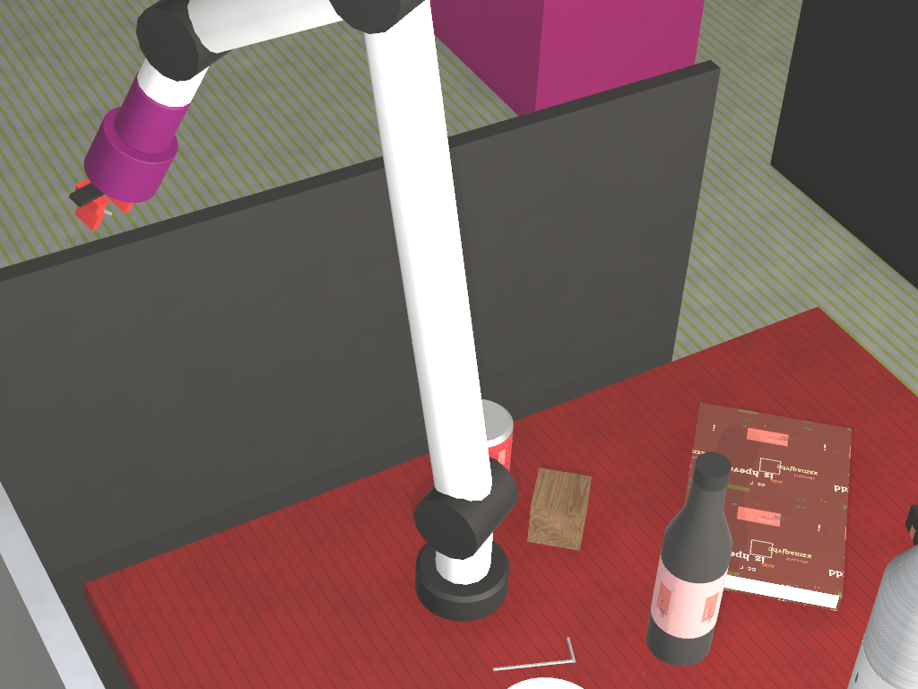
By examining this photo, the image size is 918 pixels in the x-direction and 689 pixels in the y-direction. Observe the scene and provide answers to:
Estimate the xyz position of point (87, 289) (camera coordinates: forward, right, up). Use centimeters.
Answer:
(168.3, -37.3, 5.5)

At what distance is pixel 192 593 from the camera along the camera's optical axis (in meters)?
1.570

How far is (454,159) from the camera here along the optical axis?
72.23 inches

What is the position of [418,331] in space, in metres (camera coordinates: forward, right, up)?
(1.377, -0.033, 0.011)

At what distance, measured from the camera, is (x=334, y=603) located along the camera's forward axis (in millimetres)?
1568

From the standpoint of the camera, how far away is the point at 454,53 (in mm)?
3815

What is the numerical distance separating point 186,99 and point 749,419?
0.678 meters

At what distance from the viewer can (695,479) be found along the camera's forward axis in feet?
4.603

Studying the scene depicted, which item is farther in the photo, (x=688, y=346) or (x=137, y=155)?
(x=688, y=346)

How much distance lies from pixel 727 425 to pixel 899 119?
1.586 m

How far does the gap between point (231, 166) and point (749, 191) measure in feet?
3.507

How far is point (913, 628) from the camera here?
50.36 inches

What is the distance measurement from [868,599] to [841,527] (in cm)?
7.7

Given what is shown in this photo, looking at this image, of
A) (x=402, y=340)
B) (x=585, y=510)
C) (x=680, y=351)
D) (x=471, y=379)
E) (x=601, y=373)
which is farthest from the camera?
(x=680, y=351)

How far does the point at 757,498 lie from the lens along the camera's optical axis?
1660 mm

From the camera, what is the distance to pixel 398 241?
1333mm

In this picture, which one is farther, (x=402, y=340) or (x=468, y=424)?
(x=402, y=340)
